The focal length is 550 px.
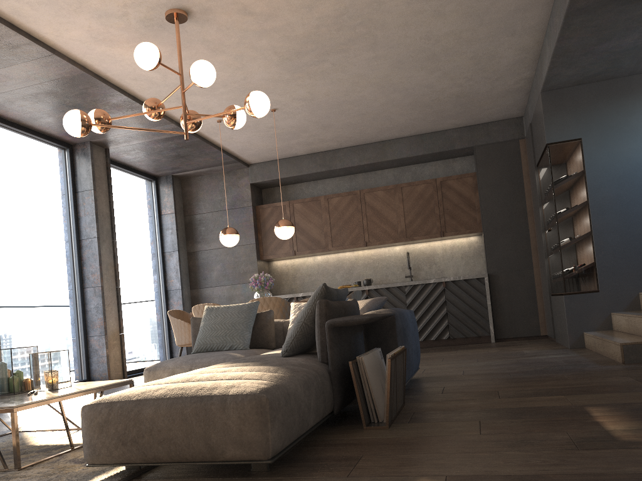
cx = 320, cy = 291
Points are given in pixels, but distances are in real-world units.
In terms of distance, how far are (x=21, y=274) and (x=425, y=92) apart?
494 cm

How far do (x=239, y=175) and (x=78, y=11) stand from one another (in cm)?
458

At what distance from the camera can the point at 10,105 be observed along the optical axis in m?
5.60

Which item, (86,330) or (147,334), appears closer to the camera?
(86,330)

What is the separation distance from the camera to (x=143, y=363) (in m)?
7.93

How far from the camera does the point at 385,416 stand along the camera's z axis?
292 cm

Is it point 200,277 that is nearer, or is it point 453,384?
point 453,384

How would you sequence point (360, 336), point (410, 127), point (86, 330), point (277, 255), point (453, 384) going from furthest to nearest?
point (277, 255) → point (410, 127) → point (86, 330) → point (453, 384) → point (360, 336)

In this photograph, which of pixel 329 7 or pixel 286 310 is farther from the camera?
pixel 286 310

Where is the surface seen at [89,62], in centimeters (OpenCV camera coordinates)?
(-207, -206, 497)

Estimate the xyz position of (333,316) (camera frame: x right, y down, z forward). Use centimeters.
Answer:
(7, 14, 306)

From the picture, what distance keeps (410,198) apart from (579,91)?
2.80 metres

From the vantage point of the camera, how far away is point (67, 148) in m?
6.82

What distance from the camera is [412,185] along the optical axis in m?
8.13

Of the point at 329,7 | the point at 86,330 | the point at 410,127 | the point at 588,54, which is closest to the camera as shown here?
the point at 329,7

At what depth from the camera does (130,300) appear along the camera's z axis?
25.6ft

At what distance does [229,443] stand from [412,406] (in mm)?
1533

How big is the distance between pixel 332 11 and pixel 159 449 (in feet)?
12.5

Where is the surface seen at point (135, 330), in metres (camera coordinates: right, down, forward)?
(-2.62, 0.56, 7.84)

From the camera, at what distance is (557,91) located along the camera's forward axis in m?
5.88

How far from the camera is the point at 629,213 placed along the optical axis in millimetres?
5682

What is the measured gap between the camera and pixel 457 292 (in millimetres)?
7720

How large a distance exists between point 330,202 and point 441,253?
1840 millimetres
